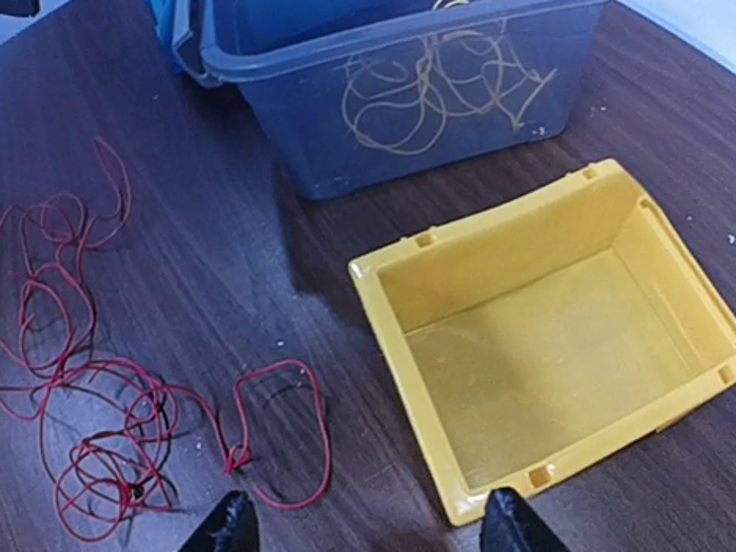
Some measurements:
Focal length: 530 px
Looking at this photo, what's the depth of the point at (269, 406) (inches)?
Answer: about 11.2 in
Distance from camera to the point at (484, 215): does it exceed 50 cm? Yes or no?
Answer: no
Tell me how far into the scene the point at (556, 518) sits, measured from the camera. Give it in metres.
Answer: about 0.234 m
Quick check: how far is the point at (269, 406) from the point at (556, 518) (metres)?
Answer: about 0.162 m
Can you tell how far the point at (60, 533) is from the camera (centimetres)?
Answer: about 25.7 cm
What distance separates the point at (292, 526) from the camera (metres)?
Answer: about 0.251 m
